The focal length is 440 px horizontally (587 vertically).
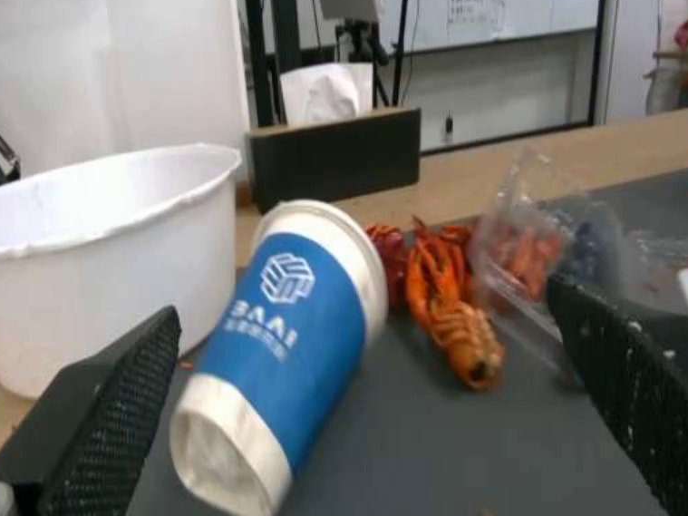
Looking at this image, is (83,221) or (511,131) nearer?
(83,221)

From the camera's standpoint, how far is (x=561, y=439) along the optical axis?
0.232 metres

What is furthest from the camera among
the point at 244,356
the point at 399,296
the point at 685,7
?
the point at 685,7

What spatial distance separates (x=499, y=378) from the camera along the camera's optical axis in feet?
0.894

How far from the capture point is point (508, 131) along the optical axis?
2.998 metres

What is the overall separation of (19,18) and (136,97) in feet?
0.510

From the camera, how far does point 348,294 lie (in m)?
0.242

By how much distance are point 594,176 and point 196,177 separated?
49.8 cm

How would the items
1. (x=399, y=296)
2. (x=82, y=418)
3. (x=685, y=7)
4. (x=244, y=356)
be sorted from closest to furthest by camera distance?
(x=82, y=418) < (x=244, y=356) < (x=399, y=296) < (x=685, y=7)

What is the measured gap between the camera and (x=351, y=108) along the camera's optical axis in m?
0.612

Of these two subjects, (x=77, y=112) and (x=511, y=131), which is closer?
(x=77, y=112)

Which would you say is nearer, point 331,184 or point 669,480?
point 669,480

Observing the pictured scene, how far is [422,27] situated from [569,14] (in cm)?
94.8

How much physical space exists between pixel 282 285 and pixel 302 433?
0.056 meters

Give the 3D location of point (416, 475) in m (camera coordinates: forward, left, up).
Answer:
(0.220, -0.036, -0.081)

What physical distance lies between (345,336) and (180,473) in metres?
0.097

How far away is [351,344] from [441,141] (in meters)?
2.744

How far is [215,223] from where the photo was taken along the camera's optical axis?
1.023 feet

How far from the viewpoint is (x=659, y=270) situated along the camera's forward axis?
1.194ft

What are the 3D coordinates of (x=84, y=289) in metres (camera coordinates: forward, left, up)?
(0.253, 0.154, -0.014)

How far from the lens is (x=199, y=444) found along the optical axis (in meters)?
0.199

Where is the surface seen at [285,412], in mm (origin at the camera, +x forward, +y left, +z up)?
(200, 27, -53)

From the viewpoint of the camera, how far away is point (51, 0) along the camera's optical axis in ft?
1.729
